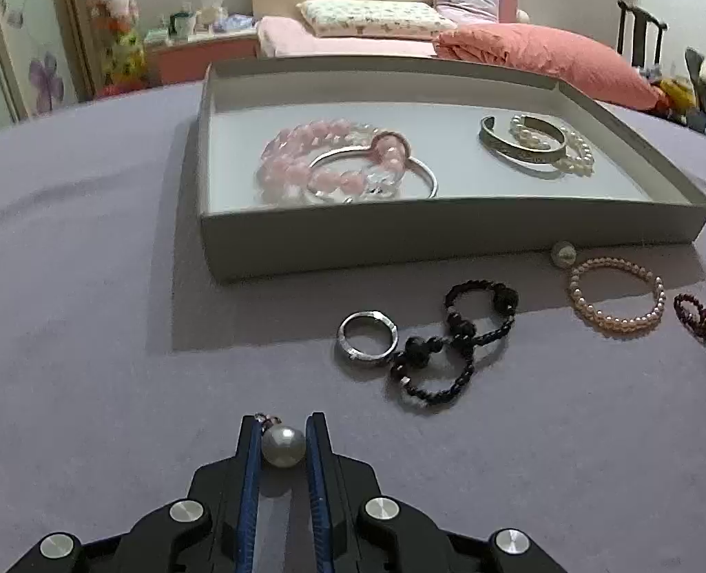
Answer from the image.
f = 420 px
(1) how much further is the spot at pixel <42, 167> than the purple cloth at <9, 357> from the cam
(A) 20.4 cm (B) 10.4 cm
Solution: B
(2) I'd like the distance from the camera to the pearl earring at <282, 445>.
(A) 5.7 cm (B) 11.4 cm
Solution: B
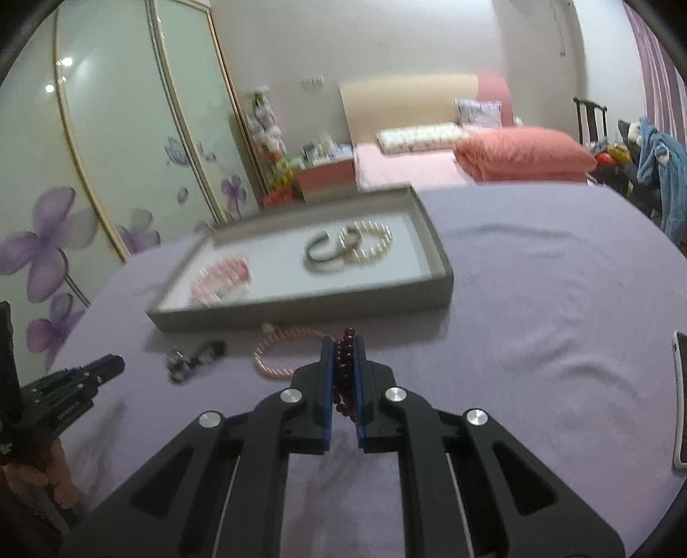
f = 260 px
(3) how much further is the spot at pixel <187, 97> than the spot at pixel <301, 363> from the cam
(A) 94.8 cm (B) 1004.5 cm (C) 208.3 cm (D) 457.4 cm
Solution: A
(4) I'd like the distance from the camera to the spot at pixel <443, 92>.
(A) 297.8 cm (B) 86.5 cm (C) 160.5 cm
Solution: C
